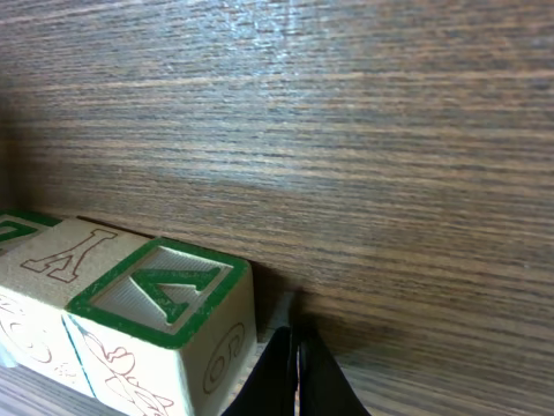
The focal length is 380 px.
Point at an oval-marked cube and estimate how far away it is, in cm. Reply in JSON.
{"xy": [159, 322], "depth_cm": 7.4}
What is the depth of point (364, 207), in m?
0.074
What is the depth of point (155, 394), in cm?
7.7
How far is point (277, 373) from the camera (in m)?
0.068
